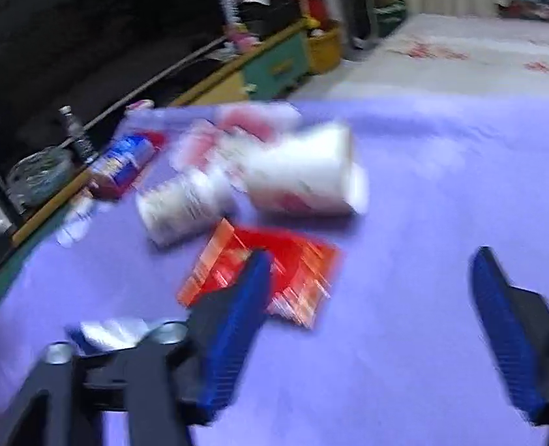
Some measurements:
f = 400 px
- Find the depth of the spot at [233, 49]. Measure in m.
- It's 1.85 meters away.
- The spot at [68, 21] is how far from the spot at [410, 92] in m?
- I'd say 1.47 meters.
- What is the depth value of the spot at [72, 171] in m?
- Somewhere near 1.37 meters.
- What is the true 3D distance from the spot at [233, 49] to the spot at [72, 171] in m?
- They're about 1.00 meters apart.
